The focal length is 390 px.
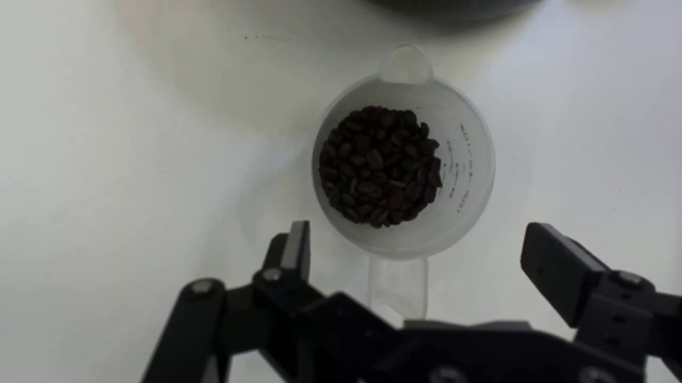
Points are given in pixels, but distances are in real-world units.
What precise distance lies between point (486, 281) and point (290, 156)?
161 millimetres

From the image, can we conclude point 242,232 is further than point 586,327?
Yes

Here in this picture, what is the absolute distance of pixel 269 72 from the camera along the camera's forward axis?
0.260 meters

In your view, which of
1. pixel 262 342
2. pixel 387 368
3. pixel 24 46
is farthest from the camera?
pixel 24 46

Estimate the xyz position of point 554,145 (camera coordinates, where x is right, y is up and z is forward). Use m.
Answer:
(0.148, 0.032, 0.271)

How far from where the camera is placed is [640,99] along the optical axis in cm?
27.3

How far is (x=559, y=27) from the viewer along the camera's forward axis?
0.269m

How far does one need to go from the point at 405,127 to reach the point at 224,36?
13.6 cm

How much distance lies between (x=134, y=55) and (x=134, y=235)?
0.119 m

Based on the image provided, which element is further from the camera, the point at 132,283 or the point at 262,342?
the point at 132,283

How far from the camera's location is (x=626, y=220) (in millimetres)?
275

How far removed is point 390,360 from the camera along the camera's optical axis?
0.077 m

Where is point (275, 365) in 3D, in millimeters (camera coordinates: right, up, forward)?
(-19, -49, 112)

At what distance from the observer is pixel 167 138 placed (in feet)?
0.847

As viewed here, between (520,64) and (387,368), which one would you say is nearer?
(387,368)

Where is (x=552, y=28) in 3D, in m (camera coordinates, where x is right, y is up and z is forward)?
(0.145, 0.113, 0.269)

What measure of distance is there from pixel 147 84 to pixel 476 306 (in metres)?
0.268

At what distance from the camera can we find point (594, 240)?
0.275m

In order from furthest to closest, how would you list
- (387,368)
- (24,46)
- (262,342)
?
1. (24,46)
2. (262,342)
3. (387,368)

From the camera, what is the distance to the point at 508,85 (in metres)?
0.268

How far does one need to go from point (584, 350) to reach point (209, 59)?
255mm

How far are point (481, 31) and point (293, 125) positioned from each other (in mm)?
143

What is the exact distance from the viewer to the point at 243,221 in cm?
26.2
